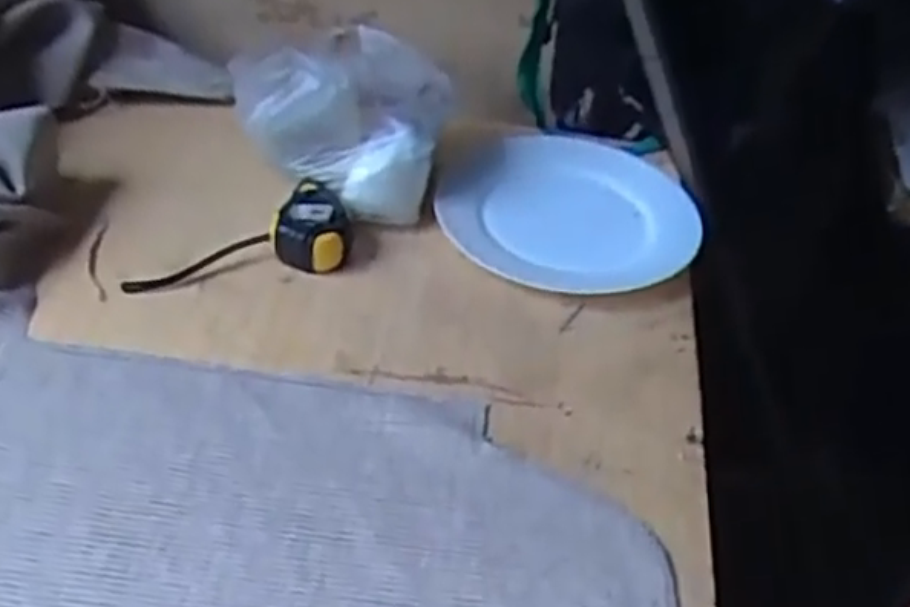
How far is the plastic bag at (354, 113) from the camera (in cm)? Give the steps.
Edge pixels: (234, 102), (454, 102)
Physical size ≈ 20.5 cm
Apparent size = 454 − 234 = 220 px
Focal length ≈ 960 px
Depth = focal length × physical size / apparent size = 960 × 20.5 / 220 = 89.5 cm
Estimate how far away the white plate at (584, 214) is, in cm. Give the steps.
Edge pixels: (434, 197), (703, 234)
Physical size ≈ 25.6 cm
Apparent size = √((703 − 434)² + (234 − 197)²) = 272 px
Depth = focal length × physical size / apparent size = 960 × 25.6 / 272 = 90.4 cm
